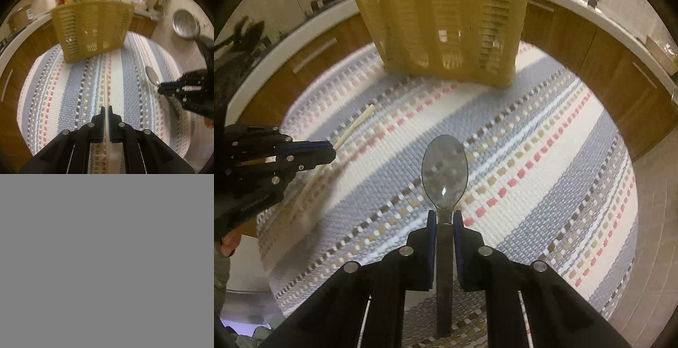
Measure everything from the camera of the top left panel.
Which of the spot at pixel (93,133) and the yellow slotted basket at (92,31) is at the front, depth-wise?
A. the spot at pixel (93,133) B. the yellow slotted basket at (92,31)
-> A
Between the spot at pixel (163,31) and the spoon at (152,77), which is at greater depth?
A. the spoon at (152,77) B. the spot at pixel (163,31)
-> B
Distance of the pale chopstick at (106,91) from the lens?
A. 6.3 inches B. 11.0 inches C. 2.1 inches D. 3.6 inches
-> A
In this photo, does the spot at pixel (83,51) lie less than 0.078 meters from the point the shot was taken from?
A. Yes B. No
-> B
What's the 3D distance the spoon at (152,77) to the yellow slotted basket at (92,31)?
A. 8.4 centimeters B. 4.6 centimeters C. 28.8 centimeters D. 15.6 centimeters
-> D
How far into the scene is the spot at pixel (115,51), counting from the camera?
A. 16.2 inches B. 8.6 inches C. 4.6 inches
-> B
